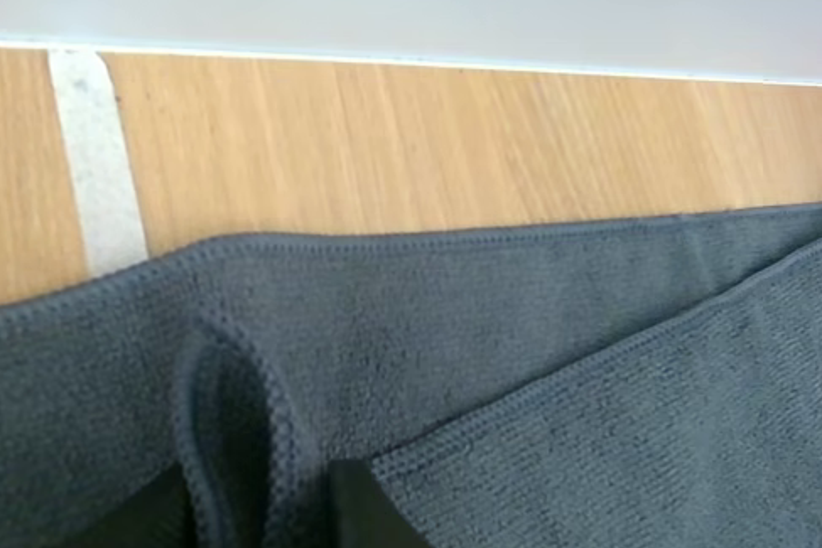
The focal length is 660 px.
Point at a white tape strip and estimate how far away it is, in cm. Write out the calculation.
Pixel: (107, 206)
Endpoints: (77, 51), (119, 268)
Span in the image = √((119 - 77)² + (268 - 51)²) = 221 px
Physical span ≈ 4.5 cm
Distance = focal length × physical span / span in the image = 660 × 4.5 / 221 = 13.4 cm
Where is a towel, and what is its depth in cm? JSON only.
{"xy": [613, 413], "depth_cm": 17.6}
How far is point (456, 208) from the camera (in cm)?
17.0
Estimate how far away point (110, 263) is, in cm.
12.8
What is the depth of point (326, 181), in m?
0.15
